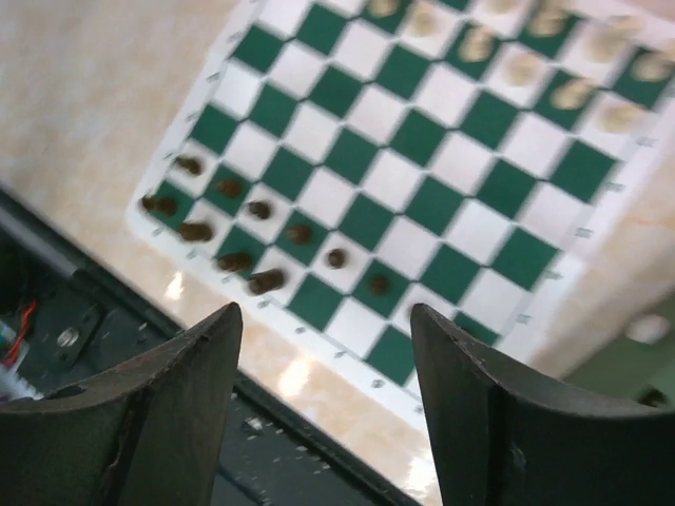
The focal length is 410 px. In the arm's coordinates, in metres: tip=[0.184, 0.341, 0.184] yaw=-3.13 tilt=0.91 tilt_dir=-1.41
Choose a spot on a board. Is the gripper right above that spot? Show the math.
Board: pixel (469, 192)
Going straight down, the gripper lands at: (371, 288)
Offset right in the picture ≈ 0.072 m
Offset up in the picture ≈ 0.072 m
Picture right, in the arm's axes = (cos(yaw), sin(yaw)) = (cos(-3.13), sin(-3.13)) = (-1.000, -0.012)
Picture up, in the arm's axes = (-sin(yaw), cos(yaw)) = (0.012, -1.000)
Move = offset right × picture right + offset up × picture up = 0.072 × (-1.000, -0.012) + 0.072 × (0.012, -1.000) = (-0.071, -0.073) m
Goal = tip + move = (0.184, 0.341) + (-0.071, -0.073) = (0.113, 0.268) m
Length of the move = √((-0.071)² + (-0.073)²) = 0.102 m
Lined up (within 0.02 m)? 0.102 ≥ 0.02, so no
